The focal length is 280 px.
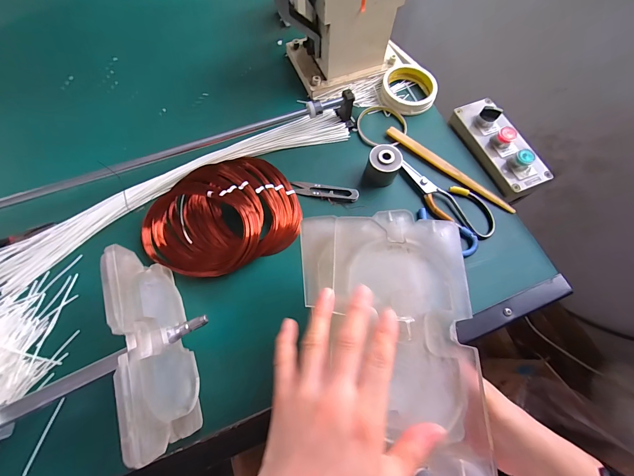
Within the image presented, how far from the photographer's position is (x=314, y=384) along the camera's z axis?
0.182 m

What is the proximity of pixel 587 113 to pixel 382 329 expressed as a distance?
852mm

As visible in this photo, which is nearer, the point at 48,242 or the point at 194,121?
the point at 48,242

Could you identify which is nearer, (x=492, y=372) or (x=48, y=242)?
(x=48, y=242)

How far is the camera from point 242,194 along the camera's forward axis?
39.3 centimetres

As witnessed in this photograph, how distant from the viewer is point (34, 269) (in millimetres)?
376

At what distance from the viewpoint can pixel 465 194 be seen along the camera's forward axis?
1.382 feet

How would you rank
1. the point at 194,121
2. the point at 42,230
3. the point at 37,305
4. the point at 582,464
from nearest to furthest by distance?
the point at 582,464 → the point at 37,305 → the point at 42,230 → the point at 194,121

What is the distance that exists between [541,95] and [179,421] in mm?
1102

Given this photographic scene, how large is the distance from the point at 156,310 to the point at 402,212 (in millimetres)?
268

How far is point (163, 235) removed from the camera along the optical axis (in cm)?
39.3

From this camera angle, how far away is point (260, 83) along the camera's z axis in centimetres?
51.6

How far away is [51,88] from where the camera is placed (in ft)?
1.675

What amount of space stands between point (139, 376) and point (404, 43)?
1371 mm

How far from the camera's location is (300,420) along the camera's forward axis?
17.3 centimetres

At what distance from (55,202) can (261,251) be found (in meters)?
0.316

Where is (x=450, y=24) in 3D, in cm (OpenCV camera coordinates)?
(45.9, -73.7, 96.1)

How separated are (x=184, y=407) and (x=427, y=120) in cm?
54.5

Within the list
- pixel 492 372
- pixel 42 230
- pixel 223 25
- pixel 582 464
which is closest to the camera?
pixel 582 464

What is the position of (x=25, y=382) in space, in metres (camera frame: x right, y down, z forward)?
(-0.340, 0.169, 0.326)

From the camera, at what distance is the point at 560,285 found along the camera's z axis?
1.239 ft

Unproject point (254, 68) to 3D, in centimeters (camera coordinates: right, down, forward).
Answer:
(-11.8, -32.1, 52.7)

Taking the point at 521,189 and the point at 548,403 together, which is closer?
the point at 521,189
